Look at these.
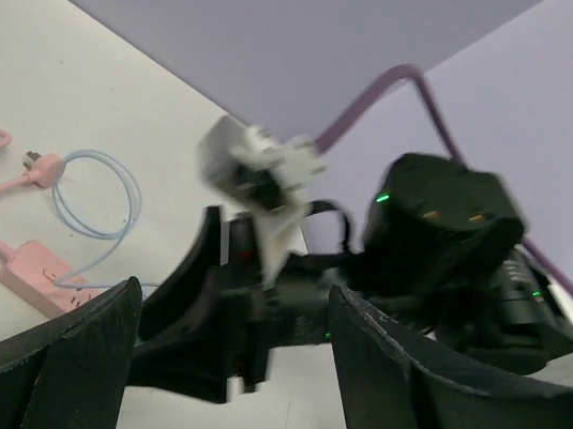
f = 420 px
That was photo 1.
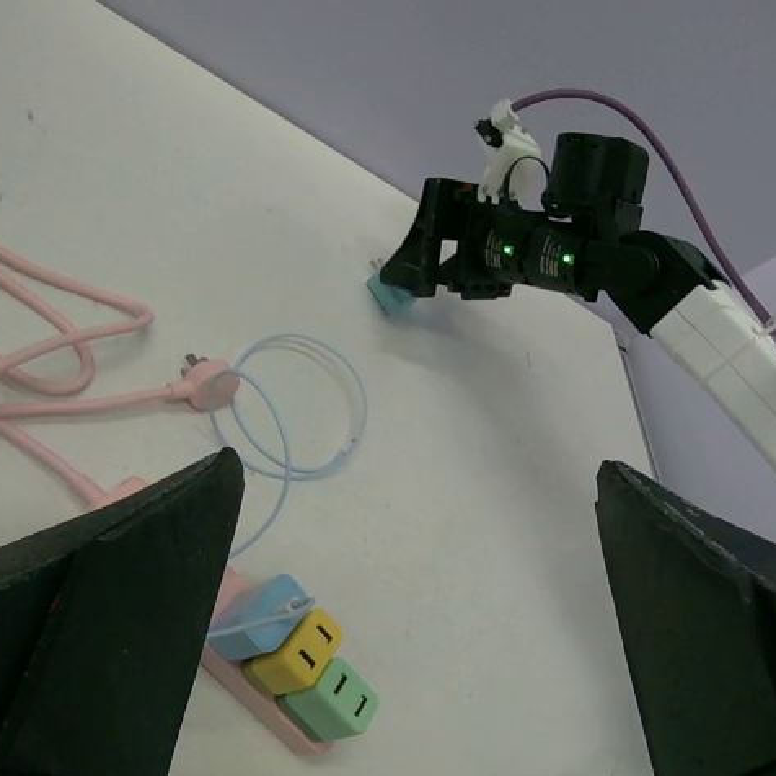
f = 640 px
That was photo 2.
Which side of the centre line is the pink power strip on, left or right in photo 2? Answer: left
